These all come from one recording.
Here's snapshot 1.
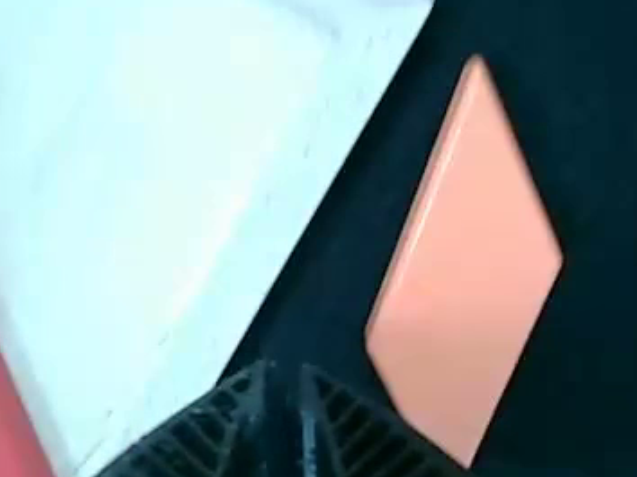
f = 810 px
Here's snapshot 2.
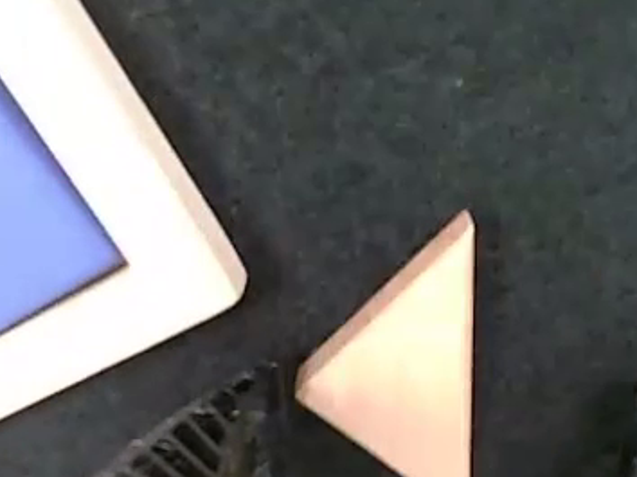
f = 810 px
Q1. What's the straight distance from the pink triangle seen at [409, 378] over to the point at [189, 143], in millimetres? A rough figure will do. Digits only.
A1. 48

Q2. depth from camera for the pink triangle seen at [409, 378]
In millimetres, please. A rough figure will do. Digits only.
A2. 124

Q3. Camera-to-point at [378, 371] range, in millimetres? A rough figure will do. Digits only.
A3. 123

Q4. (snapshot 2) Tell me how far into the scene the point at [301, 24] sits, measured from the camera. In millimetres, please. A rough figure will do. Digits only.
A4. 109

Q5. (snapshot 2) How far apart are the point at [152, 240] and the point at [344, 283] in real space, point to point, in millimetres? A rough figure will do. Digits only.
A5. 29

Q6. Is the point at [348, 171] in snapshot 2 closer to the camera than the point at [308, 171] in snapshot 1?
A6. yep

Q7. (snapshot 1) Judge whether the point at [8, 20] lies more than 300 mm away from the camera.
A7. nope

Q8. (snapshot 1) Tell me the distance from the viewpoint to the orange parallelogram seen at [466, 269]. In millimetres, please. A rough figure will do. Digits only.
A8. 142

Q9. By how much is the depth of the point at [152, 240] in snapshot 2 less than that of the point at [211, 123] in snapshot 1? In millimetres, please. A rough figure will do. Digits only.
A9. 20

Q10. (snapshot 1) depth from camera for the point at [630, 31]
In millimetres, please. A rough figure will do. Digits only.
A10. 133

